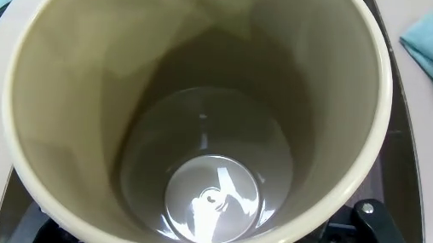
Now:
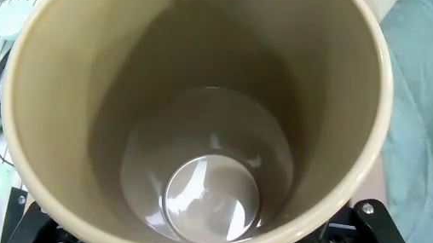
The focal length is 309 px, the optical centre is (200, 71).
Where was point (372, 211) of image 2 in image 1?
on the gripper
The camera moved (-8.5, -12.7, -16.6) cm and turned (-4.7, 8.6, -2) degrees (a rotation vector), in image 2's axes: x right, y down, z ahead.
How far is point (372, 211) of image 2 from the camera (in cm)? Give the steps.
In image 1: it moves with the camera, so can't triangulate
Depth ~ 8.5 cm
